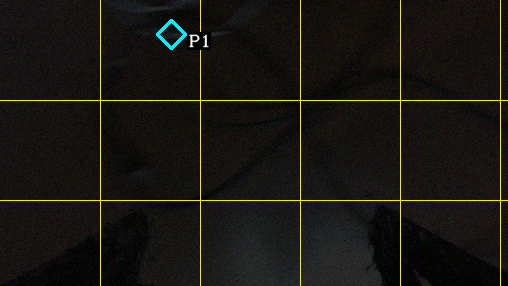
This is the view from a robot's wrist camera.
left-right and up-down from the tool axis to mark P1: Left: 74 mm, then up: 63 mm.
